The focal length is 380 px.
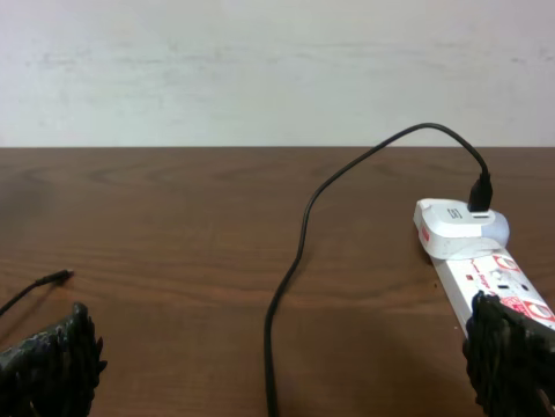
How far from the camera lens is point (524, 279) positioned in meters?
0.310

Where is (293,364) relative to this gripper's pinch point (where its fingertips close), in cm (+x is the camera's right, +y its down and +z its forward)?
(1.3, 8.0, 18.2)

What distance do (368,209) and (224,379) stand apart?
0.867 ft

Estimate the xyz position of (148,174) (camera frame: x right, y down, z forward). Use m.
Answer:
(-0.192, -0.051, 0.555)

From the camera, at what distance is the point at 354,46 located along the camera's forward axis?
1.758ft

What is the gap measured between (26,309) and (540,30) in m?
0.697

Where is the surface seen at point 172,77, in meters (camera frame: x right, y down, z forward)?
(-0.161, -0.202, 0.575)

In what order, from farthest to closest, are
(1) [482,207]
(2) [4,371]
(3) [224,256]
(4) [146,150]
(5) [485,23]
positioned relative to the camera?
(4) [146,150] → (5) [485,23] → (3) [224,256] → (1) [482,207] → (2) [4,371]

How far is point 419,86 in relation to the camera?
1.832 feet

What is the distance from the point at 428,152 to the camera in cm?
58.0

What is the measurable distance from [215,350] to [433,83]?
48.4 cm

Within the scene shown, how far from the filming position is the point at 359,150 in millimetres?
600

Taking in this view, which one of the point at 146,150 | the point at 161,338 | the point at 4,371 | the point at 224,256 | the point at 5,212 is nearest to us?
the point at 4,371

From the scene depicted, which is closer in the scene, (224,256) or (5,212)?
(224,256)

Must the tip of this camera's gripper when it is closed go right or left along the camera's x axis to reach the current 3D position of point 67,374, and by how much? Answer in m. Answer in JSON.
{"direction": "left", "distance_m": 0.044}

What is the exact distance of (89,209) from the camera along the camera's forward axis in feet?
1.564

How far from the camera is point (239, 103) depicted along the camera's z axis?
1.934 ft

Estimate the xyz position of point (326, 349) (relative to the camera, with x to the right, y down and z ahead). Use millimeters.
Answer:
(37, 107, 287)

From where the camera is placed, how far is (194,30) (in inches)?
21.19

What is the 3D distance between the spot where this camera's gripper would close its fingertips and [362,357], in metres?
0.210

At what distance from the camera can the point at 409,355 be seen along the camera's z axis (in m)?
0.280

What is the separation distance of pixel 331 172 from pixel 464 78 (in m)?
0.241

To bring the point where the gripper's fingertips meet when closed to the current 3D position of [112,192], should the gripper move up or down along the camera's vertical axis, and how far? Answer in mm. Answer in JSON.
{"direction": "up", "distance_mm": 56}

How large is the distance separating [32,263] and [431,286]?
0.398 m

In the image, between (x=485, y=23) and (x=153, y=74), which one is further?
(x=153, y=74)

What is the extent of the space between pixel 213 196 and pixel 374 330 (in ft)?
0.899
